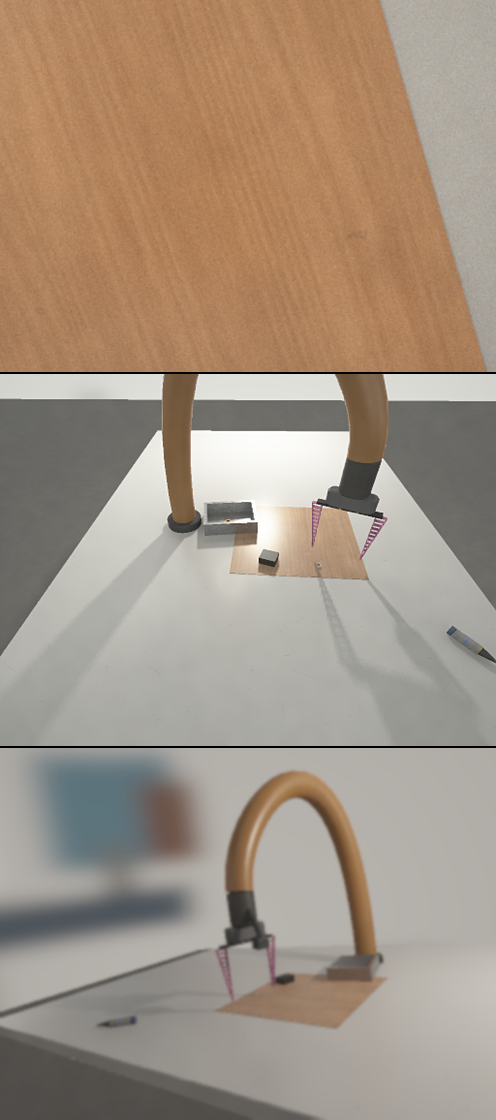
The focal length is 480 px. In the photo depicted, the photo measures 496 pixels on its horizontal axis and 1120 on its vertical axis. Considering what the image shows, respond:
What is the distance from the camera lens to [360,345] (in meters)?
0.132

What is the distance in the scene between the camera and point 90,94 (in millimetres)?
127

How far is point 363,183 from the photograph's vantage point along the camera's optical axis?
127 millimetres

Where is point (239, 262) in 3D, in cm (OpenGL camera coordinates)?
(-0.2, -2.1, -13.1)

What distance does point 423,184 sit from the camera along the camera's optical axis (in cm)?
12.7

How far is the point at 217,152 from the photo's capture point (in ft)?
0.419

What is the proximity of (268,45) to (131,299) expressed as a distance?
78 mm

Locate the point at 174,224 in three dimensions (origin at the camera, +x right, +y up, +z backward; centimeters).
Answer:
(-2.0, -1.1, -13.0)

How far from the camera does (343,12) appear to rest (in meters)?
0.123

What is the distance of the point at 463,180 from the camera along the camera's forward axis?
0.127m

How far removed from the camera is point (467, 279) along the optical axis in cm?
13.0

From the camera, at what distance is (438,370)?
13.2 centimetres

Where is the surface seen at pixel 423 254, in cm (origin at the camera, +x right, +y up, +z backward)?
(4.8, -1.9, -12.9)
